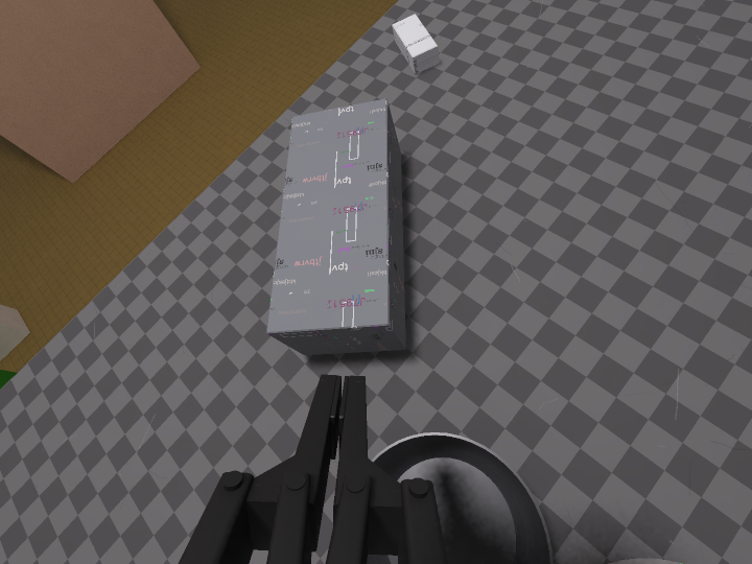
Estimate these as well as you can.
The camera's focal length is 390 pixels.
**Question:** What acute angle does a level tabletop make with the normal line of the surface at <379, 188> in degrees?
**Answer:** 90

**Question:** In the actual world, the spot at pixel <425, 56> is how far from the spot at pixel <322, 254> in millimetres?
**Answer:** 257

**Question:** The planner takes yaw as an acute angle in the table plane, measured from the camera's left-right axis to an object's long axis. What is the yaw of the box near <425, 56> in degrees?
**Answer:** 71

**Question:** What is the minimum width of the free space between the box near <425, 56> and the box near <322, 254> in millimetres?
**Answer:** 100

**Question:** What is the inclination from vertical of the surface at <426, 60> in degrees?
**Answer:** 0

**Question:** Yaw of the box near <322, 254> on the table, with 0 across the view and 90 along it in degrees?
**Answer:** 90

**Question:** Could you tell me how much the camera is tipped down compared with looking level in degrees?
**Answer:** 63

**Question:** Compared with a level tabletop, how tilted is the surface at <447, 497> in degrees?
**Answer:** 0

